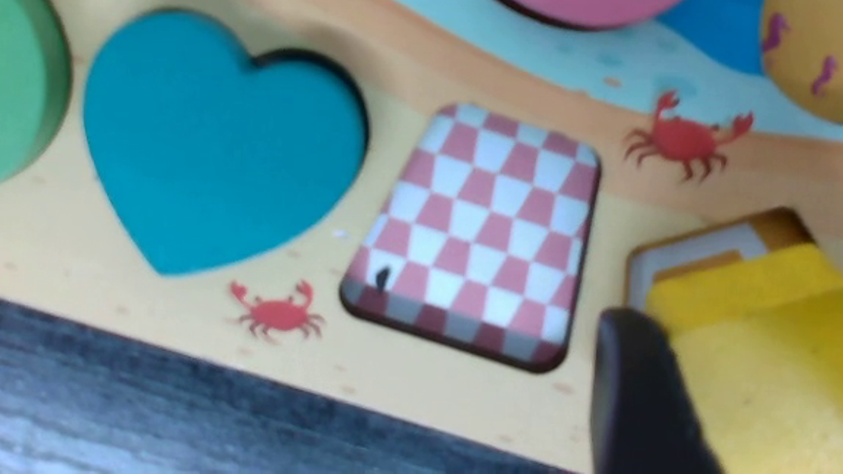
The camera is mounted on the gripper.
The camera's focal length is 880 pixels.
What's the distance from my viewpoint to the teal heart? approximately 9.6 cm
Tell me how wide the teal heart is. approximately 2.9 cm
